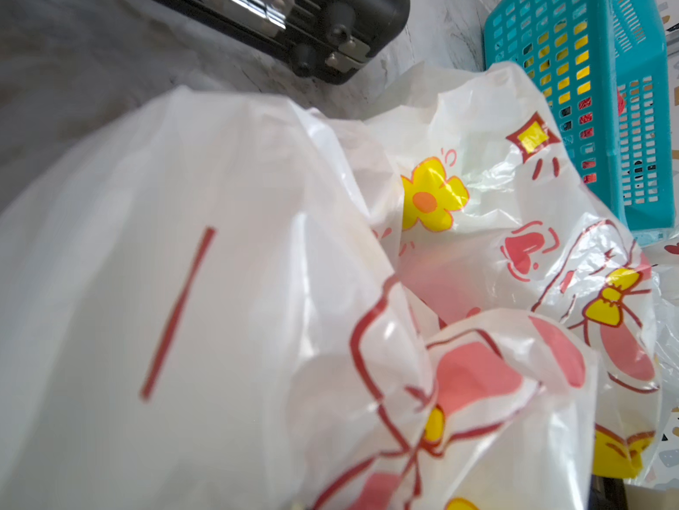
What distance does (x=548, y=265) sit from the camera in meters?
0.116

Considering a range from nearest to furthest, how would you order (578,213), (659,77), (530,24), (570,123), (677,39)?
(578,213), (570,123), (530,24), (659,77), (677,39)

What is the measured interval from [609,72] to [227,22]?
0.236 meters

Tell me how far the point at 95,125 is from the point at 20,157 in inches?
0.95

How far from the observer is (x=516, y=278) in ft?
0.374

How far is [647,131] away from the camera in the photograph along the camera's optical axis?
39.2 cm

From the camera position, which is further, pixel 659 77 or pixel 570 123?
pixel 659 77

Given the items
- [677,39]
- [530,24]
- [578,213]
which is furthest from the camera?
[677,39]

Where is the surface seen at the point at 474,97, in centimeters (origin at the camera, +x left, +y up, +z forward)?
(-5.7, 6.2, 12.1)

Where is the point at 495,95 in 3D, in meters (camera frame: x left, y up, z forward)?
(-0.067, 0.063, 0.122)

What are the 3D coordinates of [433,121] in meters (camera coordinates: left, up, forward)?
(-0.038, 0.050, 0.116)

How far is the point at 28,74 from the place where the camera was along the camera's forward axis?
108 mm

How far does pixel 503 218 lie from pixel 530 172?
0.022 metres

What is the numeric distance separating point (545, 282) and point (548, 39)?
224 millimetres

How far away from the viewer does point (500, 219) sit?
119 mm

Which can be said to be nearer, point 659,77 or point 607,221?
point 607,221

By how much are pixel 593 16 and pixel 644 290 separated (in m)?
0.194

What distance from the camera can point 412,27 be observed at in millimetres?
228

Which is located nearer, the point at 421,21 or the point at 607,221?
the point at 607,221

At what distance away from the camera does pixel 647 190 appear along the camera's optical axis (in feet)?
1.302

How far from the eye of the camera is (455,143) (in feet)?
0.389

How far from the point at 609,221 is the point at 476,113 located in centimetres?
7.3

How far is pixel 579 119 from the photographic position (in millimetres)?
210
